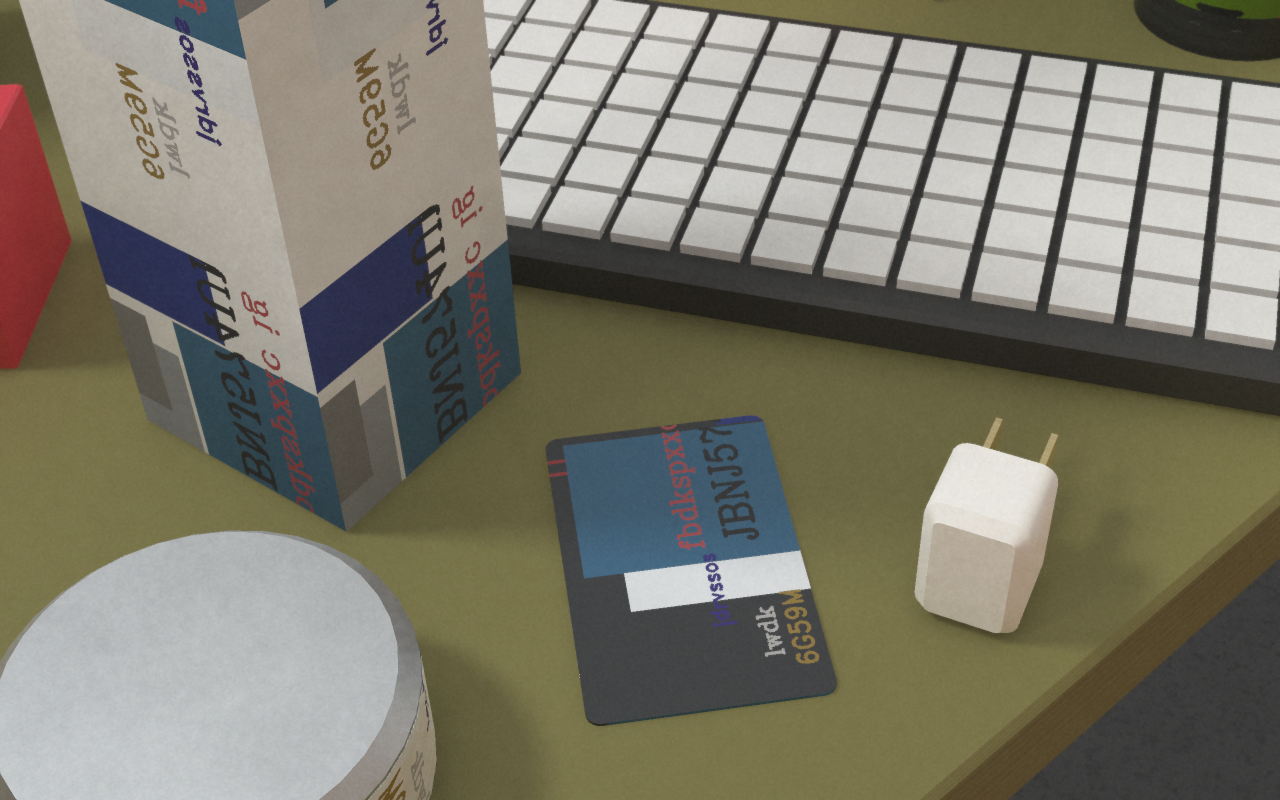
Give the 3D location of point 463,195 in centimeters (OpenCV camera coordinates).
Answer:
(-4.0, -4.6, 40.0)

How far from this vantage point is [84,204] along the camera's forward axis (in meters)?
0.396

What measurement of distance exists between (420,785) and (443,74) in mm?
147

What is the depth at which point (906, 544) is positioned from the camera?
0.407 meters

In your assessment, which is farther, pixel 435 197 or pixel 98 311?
pixel 98 311

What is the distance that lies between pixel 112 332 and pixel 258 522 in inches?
3.35

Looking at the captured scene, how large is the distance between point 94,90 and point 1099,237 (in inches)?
9.85

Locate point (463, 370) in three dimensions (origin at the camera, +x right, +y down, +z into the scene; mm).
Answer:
(-43, -7, 429)

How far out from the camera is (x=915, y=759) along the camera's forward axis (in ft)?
1.196

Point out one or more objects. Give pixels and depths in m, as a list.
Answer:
- card (683, 572): 0.402 m
- keyboard (897, 191): 0.478 m

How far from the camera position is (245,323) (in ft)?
1.260

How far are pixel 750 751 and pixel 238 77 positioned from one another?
0.169m

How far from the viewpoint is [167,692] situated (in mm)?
339

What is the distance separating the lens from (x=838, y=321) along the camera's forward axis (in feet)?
1.482

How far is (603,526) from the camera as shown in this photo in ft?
1.354

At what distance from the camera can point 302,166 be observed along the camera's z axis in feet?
1.149

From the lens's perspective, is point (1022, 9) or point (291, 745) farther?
point (1022, 9)

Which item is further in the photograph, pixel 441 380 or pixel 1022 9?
pixel 1022 9
